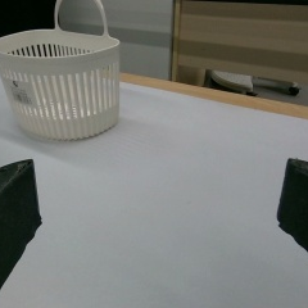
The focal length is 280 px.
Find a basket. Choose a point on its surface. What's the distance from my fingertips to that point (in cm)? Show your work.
Where the fingertips would meet: at (156, 169), depth: about 11.2 cm
Basket: at (58, 84), depth: about 28.7 cm
Ahead = object depth - fingertip depth = 28.7 - 11.2 = 17.5 cm
Right of the fingertips: about -8.7 cm
Down from the fingertips: about -7.8 cm
Total distance = sqrt(ahead^2 + right^2 + down^2) = sqrt(17.5^2 + (-8.7)^2 + (-7.8)^2) = 21.0 cm
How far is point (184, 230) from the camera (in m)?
0.220
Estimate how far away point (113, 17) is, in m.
1.524
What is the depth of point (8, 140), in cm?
33.9
